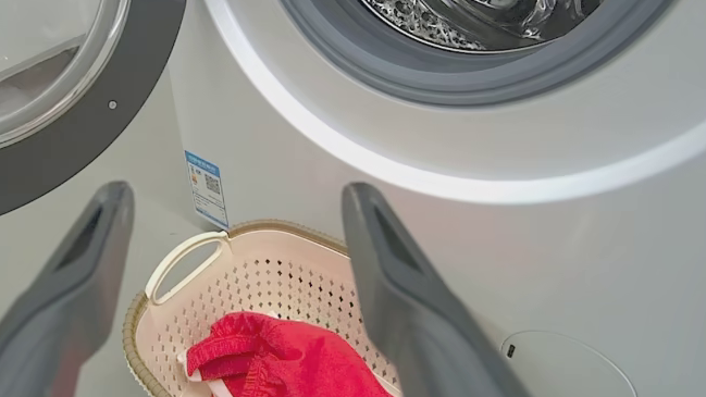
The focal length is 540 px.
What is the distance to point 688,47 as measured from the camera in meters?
0.344

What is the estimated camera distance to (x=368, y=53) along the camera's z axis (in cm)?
44.7

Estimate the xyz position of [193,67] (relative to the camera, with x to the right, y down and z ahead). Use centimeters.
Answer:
(-16.6, -13.9, 53.7)

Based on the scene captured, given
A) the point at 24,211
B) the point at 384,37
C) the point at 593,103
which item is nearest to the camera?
the point at 593,103

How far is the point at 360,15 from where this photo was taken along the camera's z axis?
46.4cm

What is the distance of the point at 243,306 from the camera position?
54.9cm

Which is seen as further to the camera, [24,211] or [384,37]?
[24,211]

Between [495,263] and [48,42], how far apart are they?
15.25 inches

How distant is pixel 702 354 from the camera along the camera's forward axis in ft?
1.394

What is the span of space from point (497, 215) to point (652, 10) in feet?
0.550

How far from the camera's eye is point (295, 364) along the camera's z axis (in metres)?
0.429

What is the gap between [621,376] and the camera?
0.471 meters

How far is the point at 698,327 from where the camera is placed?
41.4cm

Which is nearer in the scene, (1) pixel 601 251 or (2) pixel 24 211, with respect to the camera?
(1) pixel 601 251

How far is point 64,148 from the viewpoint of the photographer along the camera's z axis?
39.8cm

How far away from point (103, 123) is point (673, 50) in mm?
393

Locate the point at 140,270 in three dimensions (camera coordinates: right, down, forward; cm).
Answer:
(-27.3, 9.3, 65.5)

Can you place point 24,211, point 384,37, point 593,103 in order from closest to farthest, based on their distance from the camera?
point 593,103 → point 384,37 → point 24,211

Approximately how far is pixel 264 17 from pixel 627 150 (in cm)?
29.8

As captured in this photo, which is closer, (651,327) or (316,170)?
(651,327)

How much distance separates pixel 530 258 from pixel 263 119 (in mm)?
260

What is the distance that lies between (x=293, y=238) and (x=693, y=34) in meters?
0.338

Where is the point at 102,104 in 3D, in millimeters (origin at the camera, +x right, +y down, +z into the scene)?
(-207, -80, 411)
